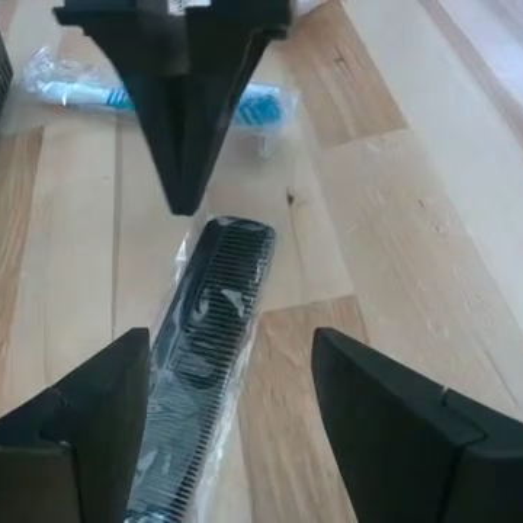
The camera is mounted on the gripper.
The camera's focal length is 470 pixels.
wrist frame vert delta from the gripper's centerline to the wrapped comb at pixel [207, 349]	Down: 3.0 centimetres.
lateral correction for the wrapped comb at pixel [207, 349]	Left: 0.6 centimetres.
